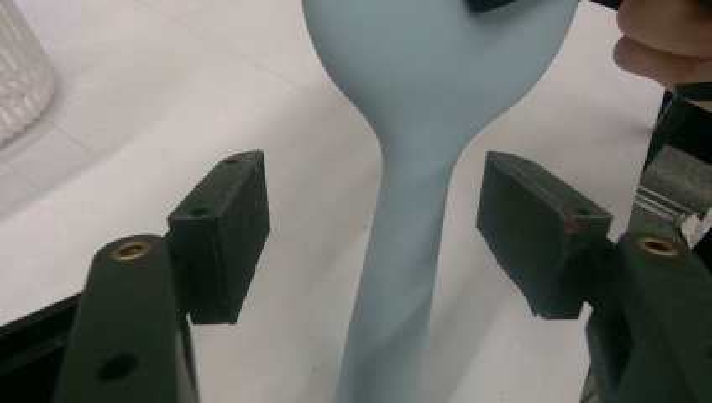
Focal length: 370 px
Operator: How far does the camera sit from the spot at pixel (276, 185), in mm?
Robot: 205 millimeters
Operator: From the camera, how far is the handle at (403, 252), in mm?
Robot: 108 millimeters
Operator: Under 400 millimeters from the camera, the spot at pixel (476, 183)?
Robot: yes
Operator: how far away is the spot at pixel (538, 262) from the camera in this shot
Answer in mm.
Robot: 83 millimeters
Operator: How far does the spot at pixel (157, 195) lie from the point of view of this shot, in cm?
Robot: 19.4 centimeters
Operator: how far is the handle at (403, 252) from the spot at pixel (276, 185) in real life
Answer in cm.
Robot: 11.6 centimeters
